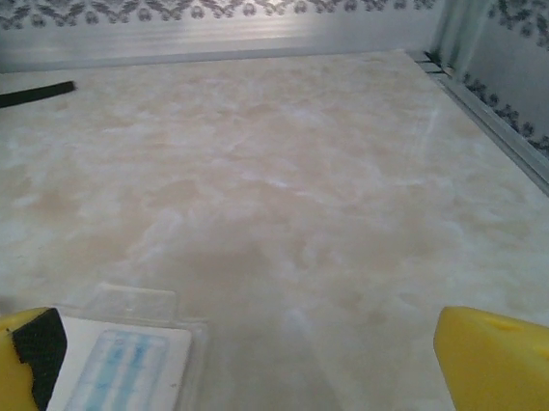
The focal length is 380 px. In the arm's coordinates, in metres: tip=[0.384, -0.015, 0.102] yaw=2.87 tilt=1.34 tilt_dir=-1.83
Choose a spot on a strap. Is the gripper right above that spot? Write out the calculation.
Strap: pixel (7, 98)
Going straight down, the gripper lands: below the image
Gap right in the image ≈ -0.239 m
Gap up in the image ≈ 0.287 m
Image right, in the arm's axes = (cos(yaw), sin(yaw)) = (cos(2.87), sin(2.87)) = (-0.963, 0.268)
Image up, in the arm's axes = (-sin(yaw), cos(yaw)) = (-0.268, -0.963)
Move = gap right × image right + gap up × image up = -0.239 × (-0.963, 0.268) + 0.287 × (-0.268, -0.963) = (0.153, -0.340) m
Target = tip + move = (0.384, -0.015) + (0.153, -0.340) = (0.537, -0.355) m
Distance to move = √(0.153² + (-0.340)²) = 0.373 m
Lined up (within 0.02 m)? 0.373 ≥ 0.02, so no
